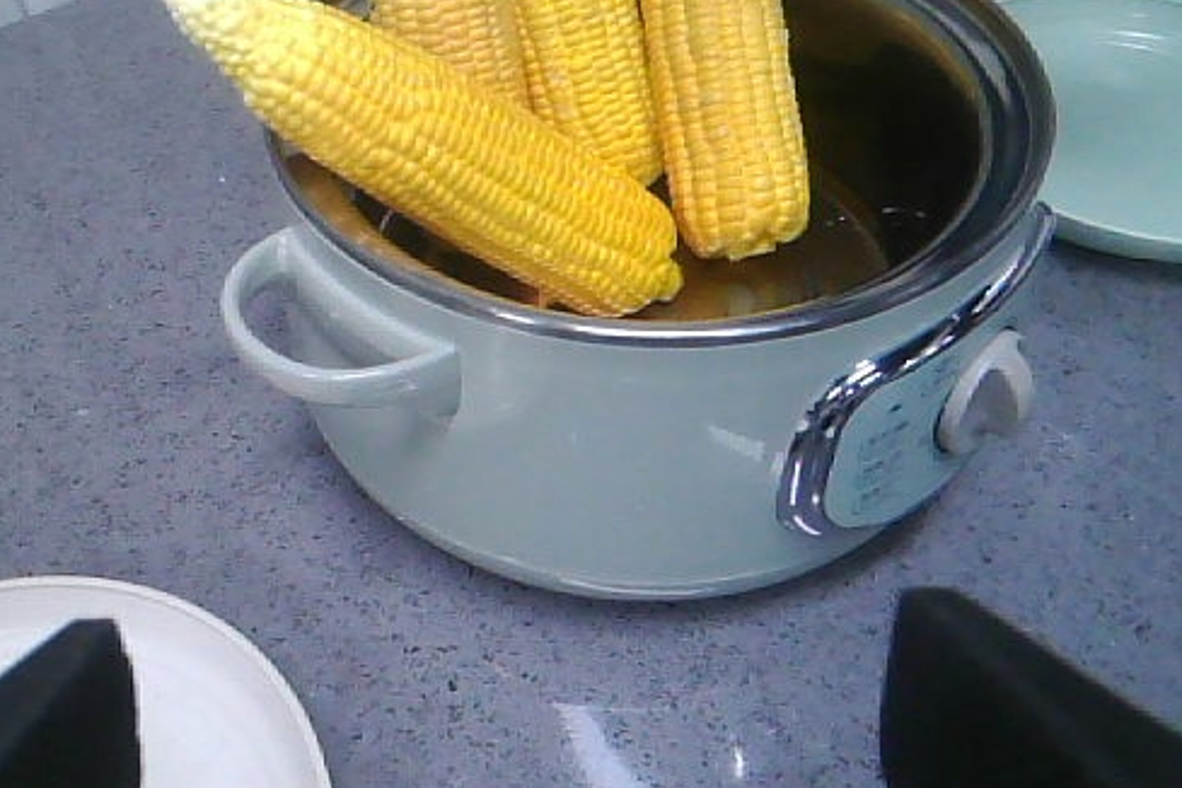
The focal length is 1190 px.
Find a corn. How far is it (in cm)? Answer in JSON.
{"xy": [455, 155], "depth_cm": 34.4}
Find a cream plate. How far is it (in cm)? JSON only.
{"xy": [1180, 100], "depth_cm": 57.2}
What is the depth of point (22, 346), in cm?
49.2
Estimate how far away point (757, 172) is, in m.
0.396
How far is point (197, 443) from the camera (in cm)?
45.3
